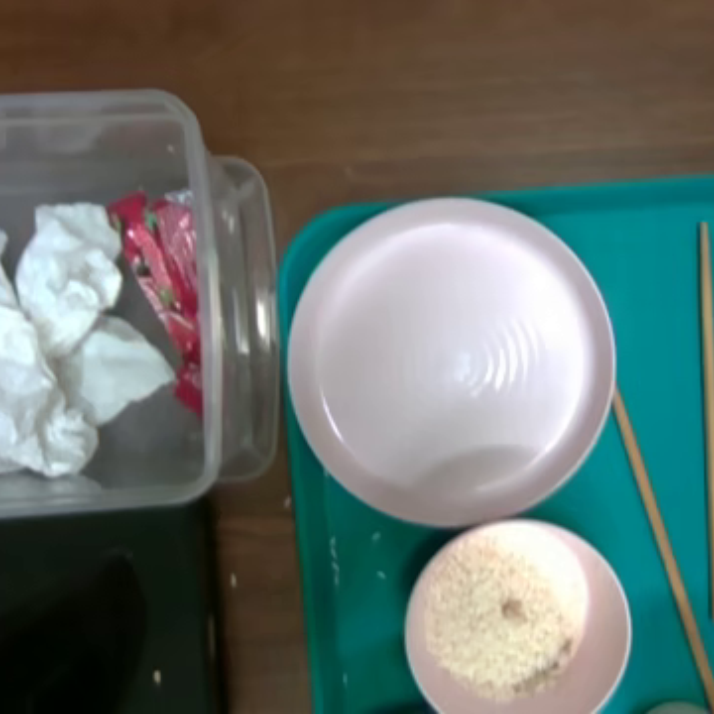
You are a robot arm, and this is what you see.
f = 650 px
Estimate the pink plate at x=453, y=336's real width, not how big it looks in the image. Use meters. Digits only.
0.187
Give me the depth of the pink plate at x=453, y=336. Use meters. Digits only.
0.384
